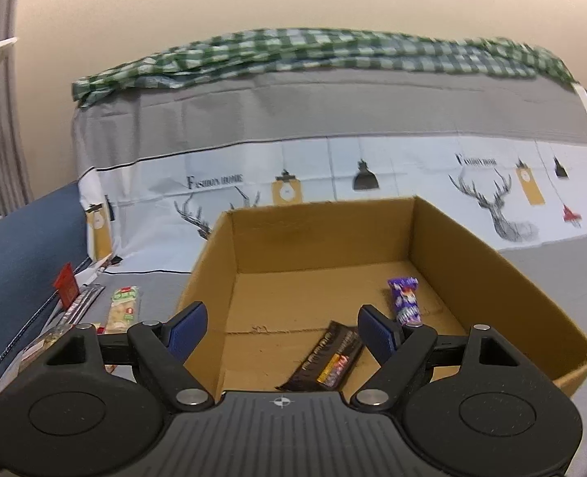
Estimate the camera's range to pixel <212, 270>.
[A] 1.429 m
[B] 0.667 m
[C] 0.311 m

C

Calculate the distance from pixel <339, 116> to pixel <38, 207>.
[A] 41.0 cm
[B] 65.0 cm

B

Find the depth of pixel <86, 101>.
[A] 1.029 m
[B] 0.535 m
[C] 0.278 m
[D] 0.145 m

B

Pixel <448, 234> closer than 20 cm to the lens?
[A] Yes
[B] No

B

